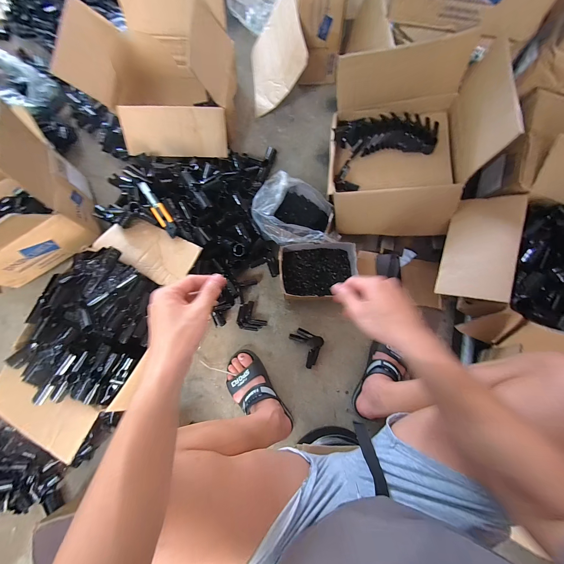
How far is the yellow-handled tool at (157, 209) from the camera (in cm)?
67.5
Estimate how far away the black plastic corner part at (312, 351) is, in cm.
69.3
